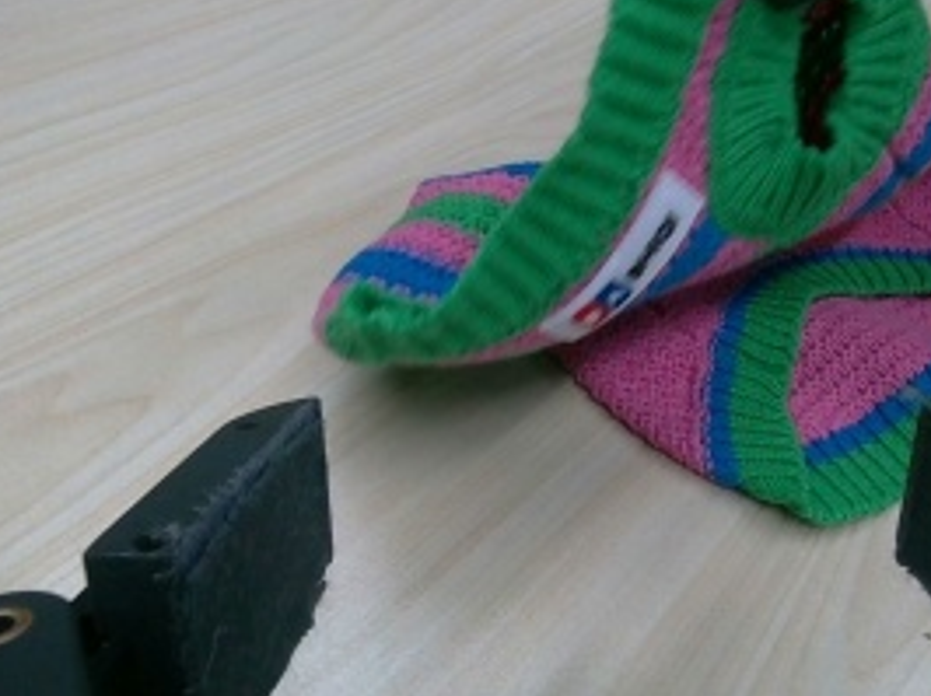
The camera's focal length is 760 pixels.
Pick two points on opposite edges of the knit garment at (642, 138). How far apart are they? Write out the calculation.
Physical size ≈ 14.9 cm
Opposite edges: (340, 269), (921, 18)
Apparent size = √((921 - 340)² + (269 - 18)²) = 633 px
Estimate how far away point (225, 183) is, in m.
0.251
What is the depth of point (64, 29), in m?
0.308
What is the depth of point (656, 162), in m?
0.144
